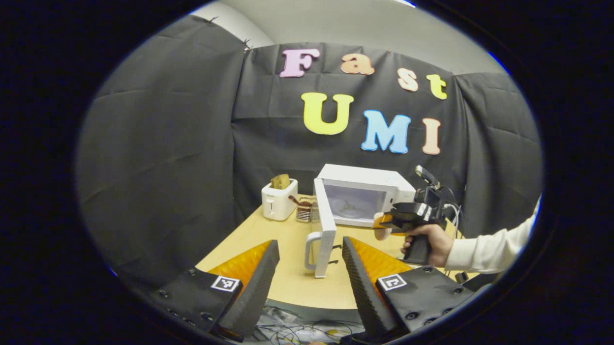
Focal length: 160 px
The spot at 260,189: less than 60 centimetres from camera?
no

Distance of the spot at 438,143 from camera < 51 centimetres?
no

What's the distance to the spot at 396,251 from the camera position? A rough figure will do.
50 centimetres

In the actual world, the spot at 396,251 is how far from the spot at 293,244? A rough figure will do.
44 centimetres

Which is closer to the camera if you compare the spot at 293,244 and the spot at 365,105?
the spot at 293,244

